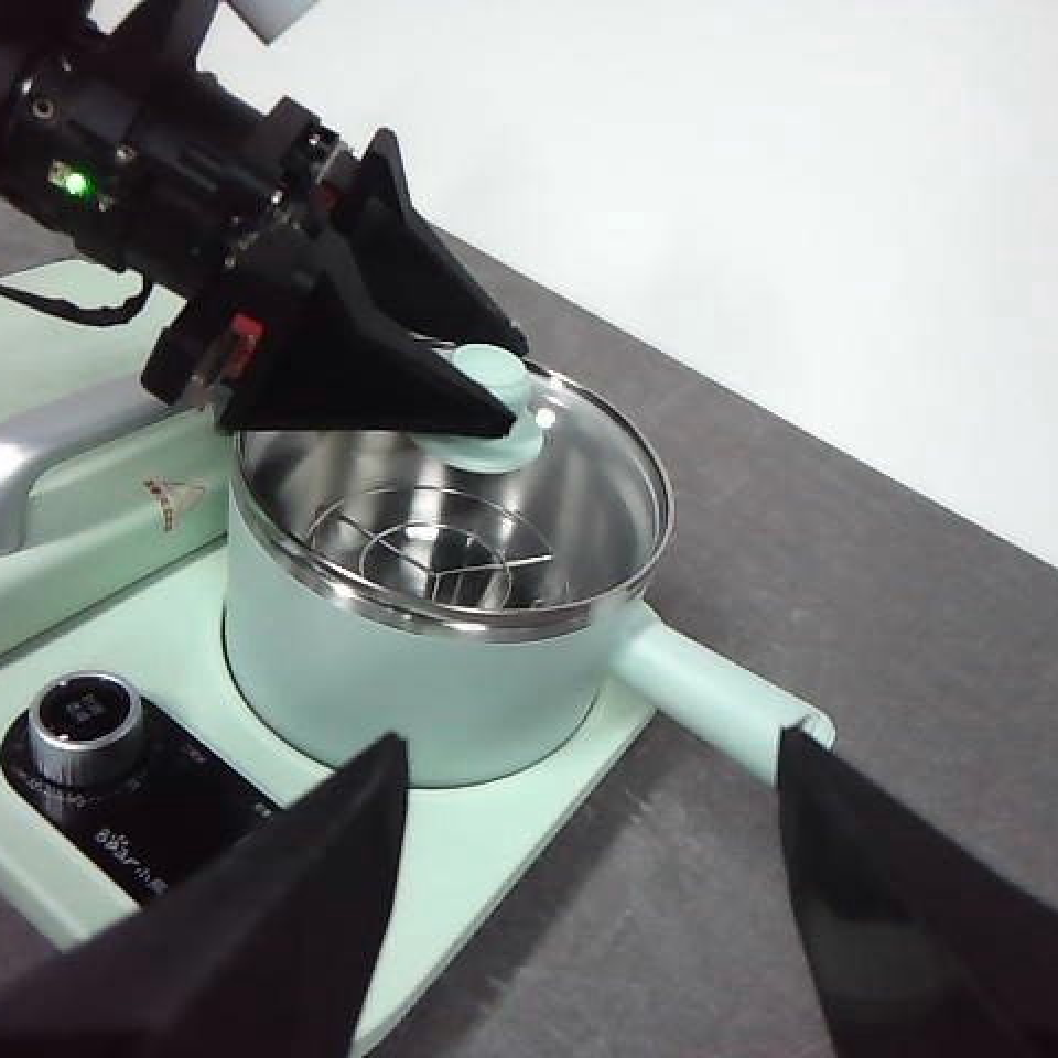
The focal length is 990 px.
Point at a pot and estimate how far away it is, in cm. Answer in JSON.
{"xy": [497, 545], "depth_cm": 42.3}
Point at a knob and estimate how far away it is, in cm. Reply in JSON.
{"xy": [84, 717], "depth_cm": 32.1}
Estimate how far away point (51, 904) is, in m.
0.296
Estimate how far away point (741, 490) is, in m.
0.662
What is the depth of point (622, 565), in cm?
38.5
